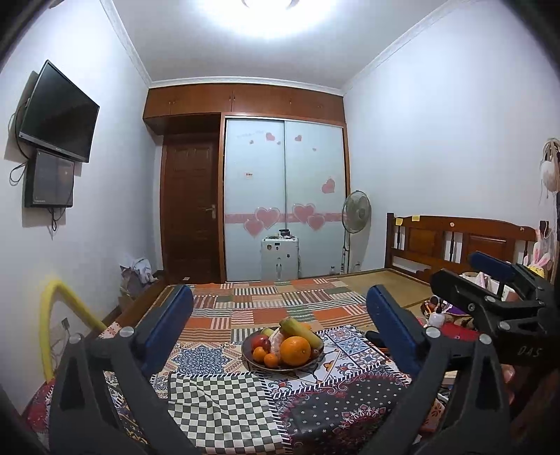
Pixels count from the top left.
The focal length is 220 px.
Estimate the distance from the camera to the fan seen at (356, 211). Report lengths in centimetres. about 203 centimetres
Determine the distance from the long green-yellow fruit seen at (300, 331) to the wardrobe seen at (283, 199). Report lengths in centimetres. about 204 centimetres
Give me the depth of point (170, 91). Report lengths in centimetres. about 201 centimetres
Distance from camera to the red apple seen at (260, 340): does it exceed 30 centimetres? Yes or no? yes
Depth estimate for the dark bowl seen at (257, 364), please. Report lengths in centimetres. about 39 centimetres
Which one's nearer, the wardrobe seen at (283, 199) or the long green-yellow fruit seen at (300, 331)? the long green-yellow fruit
